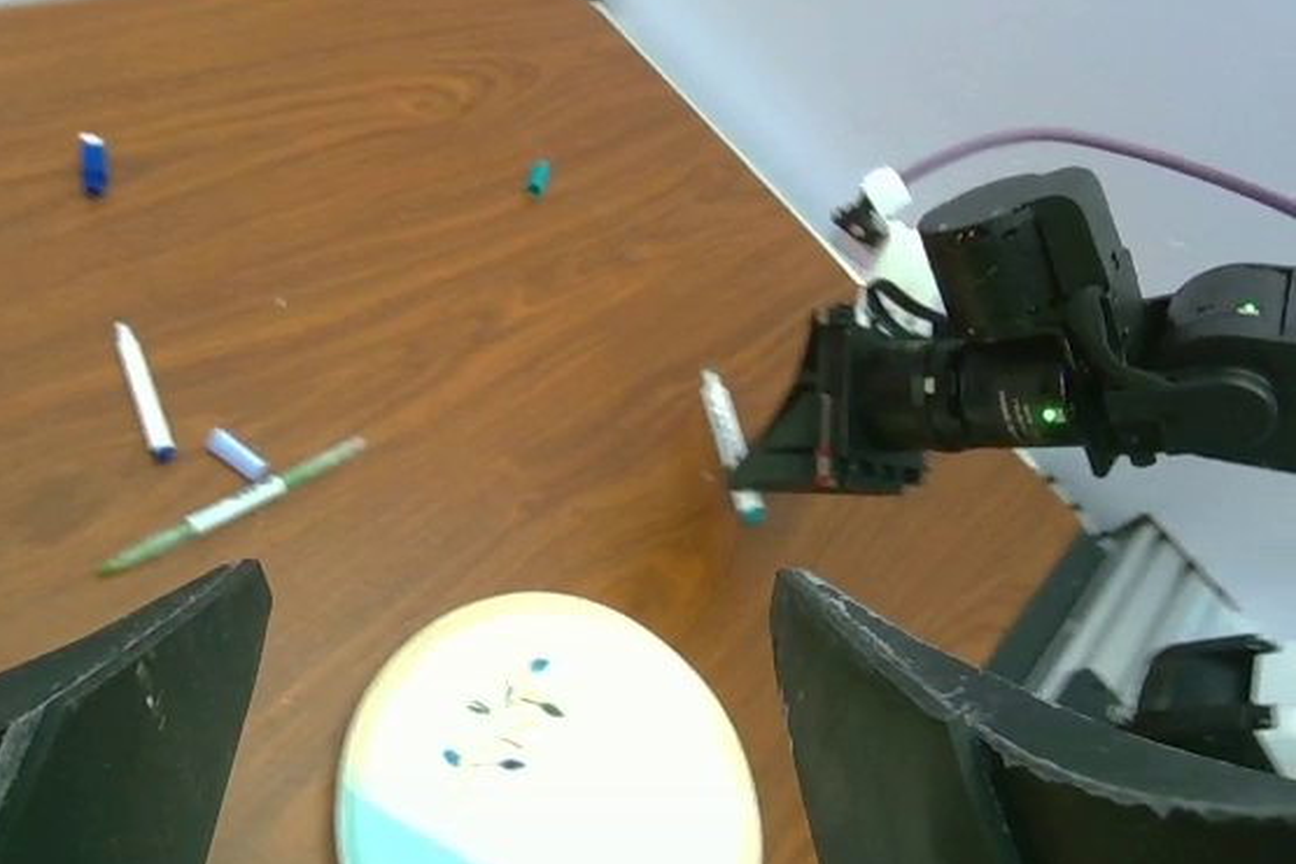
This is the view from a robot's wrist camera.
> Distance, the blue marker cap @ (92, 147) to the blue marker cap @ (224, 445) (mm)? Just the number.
202
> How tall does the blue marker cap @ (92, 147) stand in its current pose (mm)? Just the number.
16
